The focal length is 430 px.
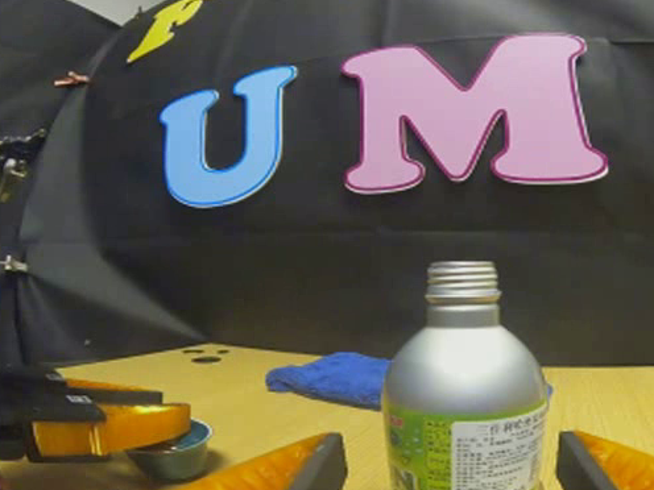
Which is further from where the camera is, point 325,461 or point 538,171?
point 538,171

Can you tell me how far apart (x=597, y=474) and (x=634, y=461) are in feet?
0.054

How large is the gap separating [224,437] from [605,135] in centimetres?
61.4

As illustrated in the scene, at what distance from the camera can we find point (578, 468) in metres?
0.099

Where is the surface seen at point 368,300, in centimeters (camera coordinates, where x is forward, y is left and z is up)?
(64.4, -6.3, -9.8)

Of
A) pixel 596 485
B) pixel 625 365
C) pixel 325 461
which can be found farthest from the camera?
pixel 625 365

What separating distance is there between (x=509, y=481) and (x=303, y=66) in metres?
0.697

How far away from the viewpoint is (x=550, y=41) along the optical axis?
47.1 cm

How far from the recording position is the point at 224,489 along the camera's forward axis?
0.350 ft

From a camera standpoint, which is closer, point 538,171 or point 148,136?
point 538,171

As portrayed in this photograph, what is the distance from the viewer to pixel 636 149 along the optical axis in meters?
0.433

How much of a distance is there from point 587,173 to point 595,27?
26.2 cm

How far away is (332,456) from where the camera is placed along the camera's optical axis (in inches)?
5.40

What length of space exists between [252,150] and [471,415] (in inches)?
24.76

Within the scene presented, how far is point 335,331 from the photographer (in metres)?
0.680

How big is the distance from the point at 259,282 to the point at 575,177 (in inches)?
21.17

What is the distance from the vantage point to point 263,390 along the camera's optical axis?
1.759 feet

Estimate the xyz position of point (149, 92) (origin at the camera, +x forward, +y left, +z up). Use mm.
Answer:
(819, 413, 378)

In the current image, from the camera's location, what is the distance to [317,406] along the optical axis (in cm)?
46.9

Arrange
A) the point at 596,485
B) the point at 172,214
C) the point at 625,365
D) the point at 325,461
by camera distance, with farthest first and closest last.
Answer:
the point at 172,214
the point at 625,365
the point at 325,461
the point at 596,485

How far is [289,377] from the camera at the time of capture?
53.0cm

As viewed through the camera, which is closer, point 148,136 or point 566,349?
point 566,349

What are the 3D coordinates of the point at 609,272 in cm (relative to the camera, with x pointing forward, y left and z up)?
(47.5, -37.9, -3.5)
